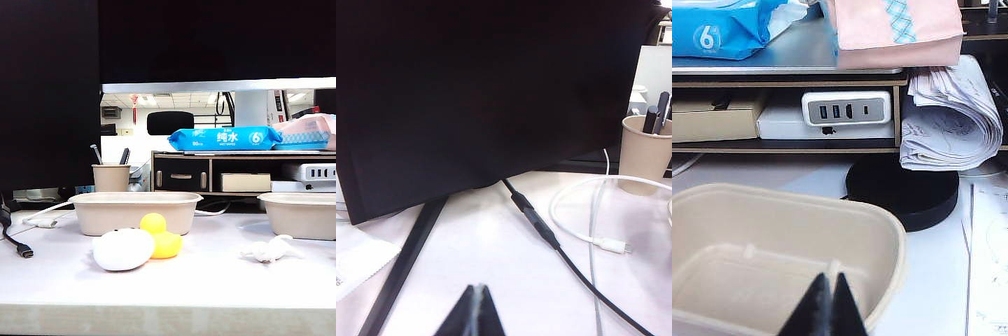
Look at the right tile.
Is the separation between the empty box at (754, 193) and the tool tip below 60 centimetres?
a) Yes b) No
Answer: a
